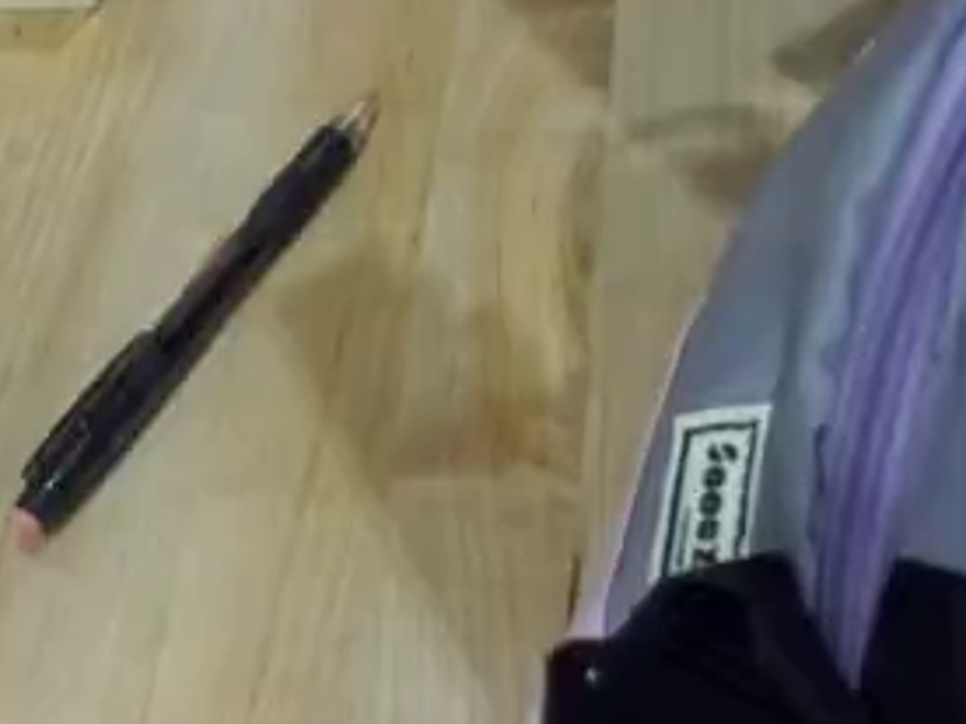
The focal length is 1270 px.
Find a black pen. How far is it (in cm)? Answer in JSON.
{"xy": [117, 407], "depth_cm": 30.8}
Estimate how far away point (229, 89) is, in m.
0.36
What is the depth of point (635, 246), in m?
0.32
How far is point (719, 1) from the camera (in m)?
0.35
